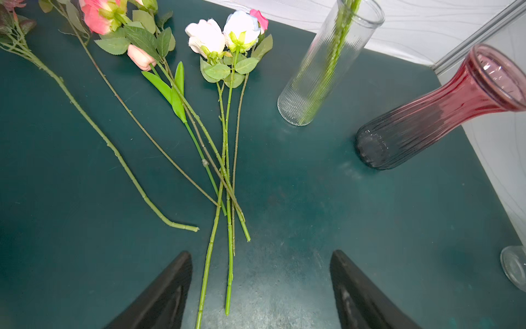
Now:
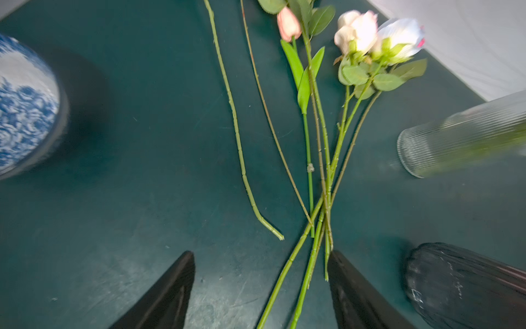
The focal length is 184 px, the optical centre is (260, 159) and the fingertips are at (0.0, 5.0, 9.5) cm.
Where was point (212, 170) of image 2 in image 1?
[113, 208]
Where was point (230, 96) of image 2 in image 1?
[107, 140]
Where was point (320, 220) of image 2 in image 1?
[227, 198]
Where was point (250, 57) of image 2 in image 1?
[117, 98]
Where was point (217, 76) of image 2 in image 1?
[89, 129]
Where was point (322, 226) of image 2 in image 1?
[230, 202]
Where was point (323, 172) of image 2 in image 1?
[213, 161]
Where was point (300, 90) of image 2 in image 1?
[173, 105]
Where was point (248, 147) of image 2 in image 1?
[142, 172]
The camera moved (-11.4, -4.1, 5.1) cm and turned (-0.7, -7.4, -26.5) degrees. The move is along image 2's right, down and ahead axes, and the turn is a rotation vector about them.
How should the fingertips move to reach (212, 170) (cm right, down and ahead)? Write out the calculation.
In image 1: (113, 208)
Lens distortion: small
Corrected for the turn = (113, 208) rotated by (0.7, 7.4, 26.5) degrees = (143, 142)
Disparity in x = 143 − 212 = -69 px
Pixels from centre = 143 − 260 = -117 px
Depth = (focal length × move right − pixels from centre × move ahead) ÷ disparity = (184 × (-11.4) − (-117) × 5.1) ÷ (-69) = (-2097.6 − (-596.7)) ÷ (-69) = -1500.9 ÷ (-69) = 21.8 cm
Right of the camera = (x − centre x) × depth ÷ focal length = (212 − 260) × 21.8 ÷ 184 = -5.7 cm
Down from the camera = (y − centre y) × depth ÷ focal length = (170 − 159) × 21.8 ÷ 184 = 1.3 cm
From the fingertips = (right, down, depth) − fingertips = (-5.7, 1.3, 21.8) − (0.0, 5.0, 9.5) = (-5.7, -3.7, 12.3) cm
Would closing now pinch that exact spot? no
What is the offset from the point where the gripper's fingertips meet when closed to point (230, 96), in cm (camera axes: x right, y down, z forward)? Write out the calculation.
In image 1: (107, 140)
Lens distortion: small
Corrected for the turn = (107, 140) rotated by (0.7, 7.4, 26.5) degrees = (165, 84)
Disparity in x = 165 − 230 = -65 px
Pixels from centre = 165 − 260 = -95 px
Depth = (focal length × move right − pixels from centre × move ahead) ÷ disparity = (184 × (-11.4) − (-95) × 5.1) ÷ (-65) = (-2097.6 − (-484.5)) ÷ (-65) = -1613.1 ÷ (-65) = 24.8 cm
Right of the camera ≈ -4.0 cm
Down from the camera ≈ -8.0 cm
From the fingertips = (right, down, depth) − fingertips = (-4.0, -8.0, 24.8) − (0.0, 5.0, 9.5) = (-4.0, -13.0, 15.3) cm
Would closing now pinch that exact spot? no
